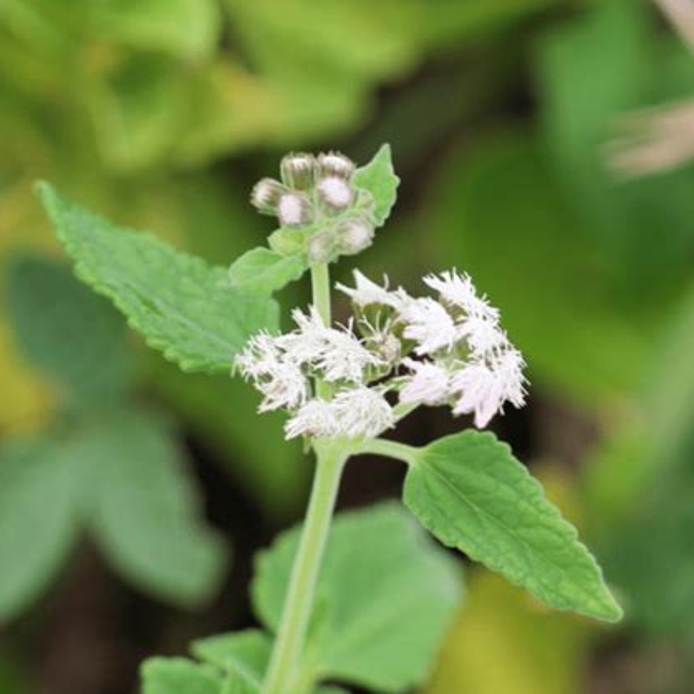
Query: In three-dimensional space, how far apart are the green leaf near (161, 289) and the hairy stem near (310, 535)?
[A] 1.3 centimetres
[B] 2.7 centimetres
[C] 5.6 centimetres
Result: [B]
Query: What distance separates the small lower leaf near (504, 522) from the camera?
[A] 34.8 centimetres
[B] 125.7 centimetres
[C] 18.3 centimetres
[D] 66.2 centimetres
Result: [C]
